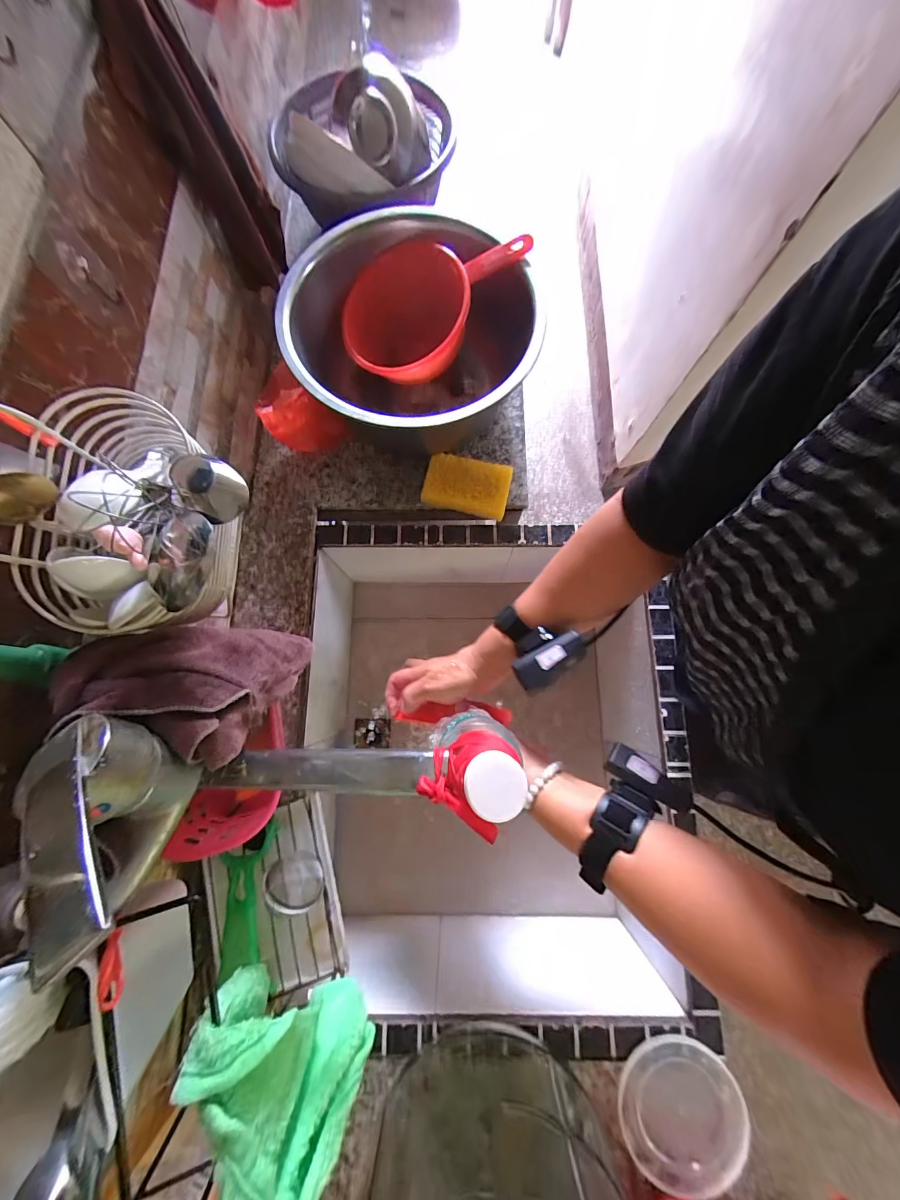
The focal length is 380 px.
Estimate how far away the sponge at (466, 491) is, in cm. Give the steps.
Edge pixels: (424, 478), (509, 495)
Physical size ≈ 13.0 cm
Size in pixels = √((509 - 424)² + (495 - 478)²) = 87 px
Depth = focal length × physical size / size in pixels = 380 × 13.0 / 87 = 56.8 cm
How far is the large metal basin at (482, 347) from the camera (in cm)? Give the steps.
Edge pixels: (273, 324), (546, 324)
Physical size ≈ 39.9 cm
Size in pixels = 546 - 273 = 273 px
Depth = focal length × physical size / size in pixels = 380 × 39.9 / 273 = 55.5 cm
